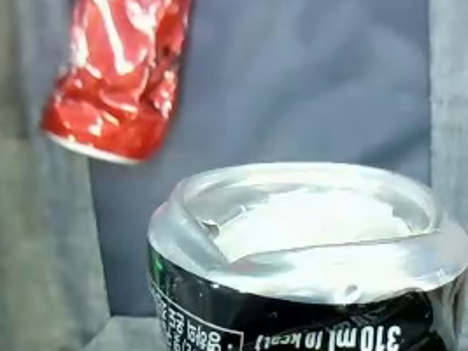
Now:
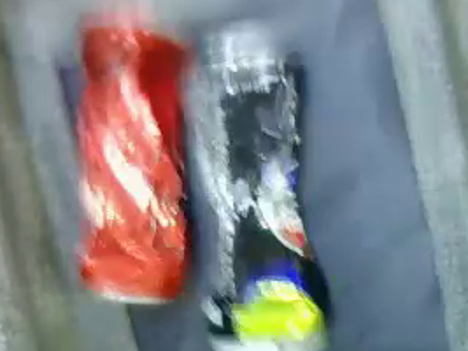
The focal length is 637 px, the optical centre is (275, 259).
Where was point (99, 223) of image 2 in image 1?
[77, 71]
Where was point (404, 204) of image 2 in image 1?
[410, 110]
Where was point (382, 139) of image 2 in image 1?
[403, 38]
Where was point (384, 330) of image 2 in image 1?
hidden
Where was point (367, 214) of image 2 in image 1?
[370, 113]
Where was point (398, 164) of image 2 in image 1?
[414, 67]
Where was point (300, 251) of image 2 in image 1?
moved
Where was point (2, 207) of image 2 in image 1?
out of view
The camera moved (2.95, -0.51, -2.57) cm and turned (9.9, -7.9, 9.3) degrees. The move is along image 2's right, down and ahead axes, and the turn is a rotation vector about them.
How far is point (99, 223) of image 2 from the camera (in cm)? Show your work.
Same point in image 1: (77, 71)
Lens distortion: too large to triangulate
Depth ≈ 27.2 cm
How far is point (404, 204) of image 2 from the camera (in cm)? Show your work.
Same point in image 1: (410, 110)
Lens distortion: too large to triangulate
Depth ≈ 30.1 cm
